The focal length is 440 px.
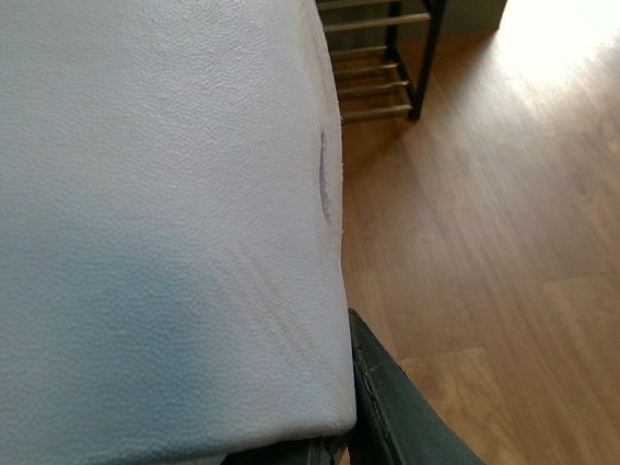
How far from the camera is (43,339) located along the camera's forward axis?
0.06 meters

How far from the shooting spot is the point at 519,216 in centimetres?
66.0

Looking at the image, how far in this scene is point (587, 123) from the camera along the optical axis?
0.78 metres

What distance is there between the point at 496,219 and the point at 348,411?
25.50 inches

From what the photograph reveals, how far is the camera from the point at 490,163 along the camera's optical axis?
71.9cm

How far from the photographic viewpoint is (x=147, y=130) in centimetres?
6.2

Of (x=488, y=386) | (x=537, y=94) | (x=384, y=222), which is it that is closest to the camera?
(x=488, y=386)

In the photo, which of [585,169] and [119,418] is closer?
[119,418]

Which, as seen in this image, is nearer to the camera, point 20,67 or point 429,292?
point 20,67

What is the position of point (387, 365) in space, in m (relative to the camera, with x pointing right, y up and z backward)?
(0.013, -0.023, -0.076)

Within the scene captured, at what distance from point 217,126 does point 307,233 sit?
0.02 metres

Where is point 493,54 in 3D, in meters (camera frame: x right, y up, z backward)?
(0.381, 0.370, -0.904)

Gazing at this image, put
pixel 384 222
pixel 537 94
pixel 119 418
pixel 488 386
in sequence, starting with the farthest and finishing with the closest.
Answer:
1. pixel 537 94
2. pixel 384 222
3. pixel 488 386
4. pixel 119 418

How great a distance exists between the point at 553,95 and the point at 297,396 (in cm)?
92.6

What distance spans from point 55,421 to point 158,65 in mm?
52

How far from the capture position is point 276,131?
0.07m

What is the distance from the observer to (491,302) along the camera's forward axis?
581 millimetres

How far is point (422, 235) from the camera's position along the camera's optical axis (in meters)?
0.64

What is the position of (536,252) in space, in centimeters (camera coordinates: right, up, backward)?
(32.1, -2.8, -62.4)

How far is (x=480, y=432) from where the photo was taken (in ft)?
1.61

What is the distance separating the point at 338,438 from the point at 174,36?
6.8cm

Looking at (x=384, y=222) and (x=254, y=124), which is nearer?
(x=254, y=124)

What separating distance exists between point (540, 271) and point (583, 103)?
0.40 m
